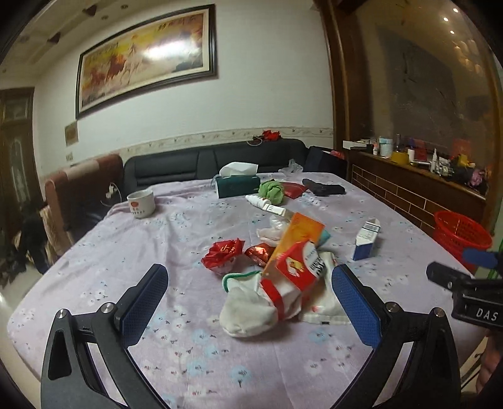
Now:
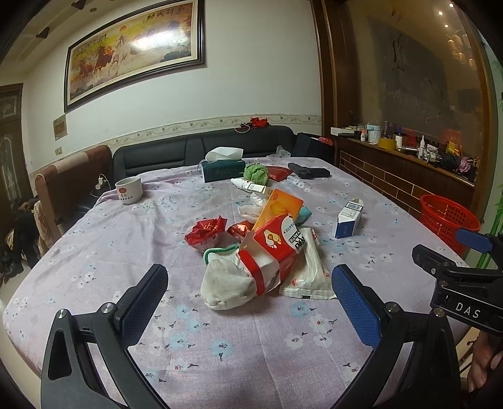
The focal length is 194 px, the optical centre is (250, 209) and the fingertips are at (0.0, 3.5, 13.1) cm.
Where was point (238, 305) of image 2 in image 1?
[259, 332]
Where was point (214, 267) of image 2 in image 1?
[236, 296]
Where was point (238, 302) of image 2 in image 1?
[258, 330]
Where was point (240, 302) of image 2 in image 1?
[260, 330]
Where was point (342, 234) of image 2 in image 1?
[360, 256]
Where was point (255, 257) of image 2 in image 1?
[276, 285]
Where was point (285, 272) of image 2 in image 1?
[305, 298]
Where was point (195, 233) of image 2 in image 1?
[212, 257]
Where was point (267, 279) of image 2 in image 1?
[287, 306]
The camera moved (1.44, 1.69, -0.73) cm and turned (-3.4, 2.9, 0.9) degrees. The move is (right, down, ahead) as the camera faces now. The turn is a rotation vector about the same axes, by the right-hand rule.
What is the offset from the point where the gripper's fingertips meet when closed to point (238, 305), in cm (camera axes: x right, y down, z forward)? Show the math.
Same point in image 1: (259, 332)
Lens distortion: too large to triangulate
Estimated depth ≈ 18.8 cm
Right of the camera ≈ -1.2 cm
Down from the camera ≈ 10.1 cm
Offset = (right, down, depth) - fingertips = (-1.2, 10.1, 18.8) - (0.0, 3.5, 13.1) = (-1.2, 6.6, 5.7) cm
Between the fingers? no
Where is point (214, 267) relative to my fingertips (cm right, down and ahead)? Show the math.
Same point in image 1: (236, 296)
Lens distortion: too large to triangulate
Estimated depth ≈ 19.3 cm
Right of the camera ≈ -3.7 cm
Down from the camera ≈ 6.0 cm
Offset = (right, down, depth) - fingertips = (-3.7, 6.0, 19.3) - (0.0, 3.5, 13.1) = (-3.7, 2.5, 6.2) cm
Between the fingers? no
